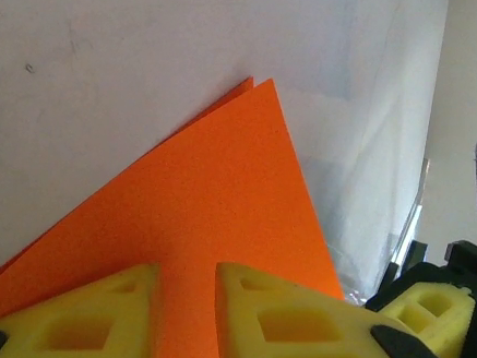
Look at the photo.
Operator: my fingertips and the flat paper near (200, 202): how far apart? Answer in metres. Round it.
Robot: 0.02 meters
